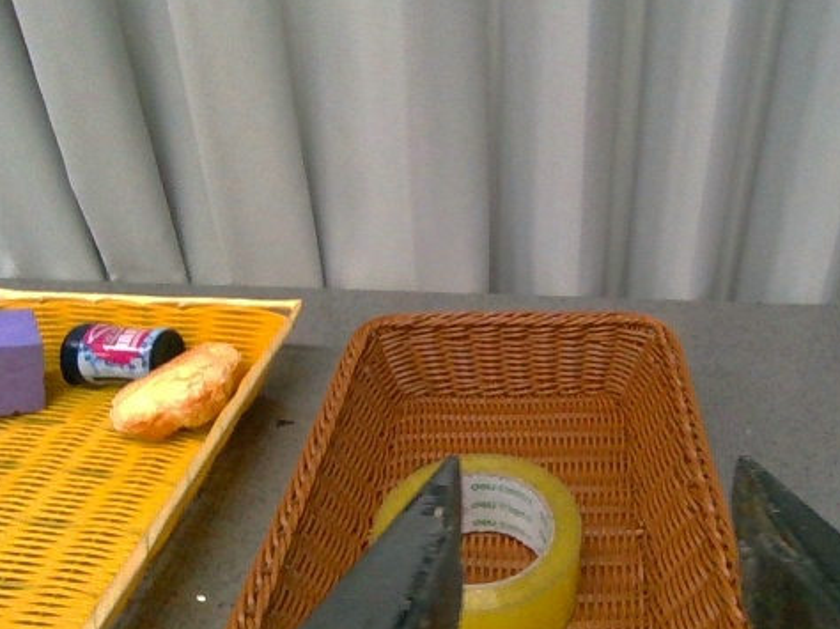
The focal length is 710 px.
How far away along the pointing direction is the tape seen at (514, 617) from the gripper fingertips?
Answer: approx. 5.6 in
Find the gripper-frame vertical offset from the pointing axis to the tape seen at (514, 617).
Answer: down 8.8 in
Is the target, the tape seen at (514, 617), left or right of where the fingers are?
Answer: left
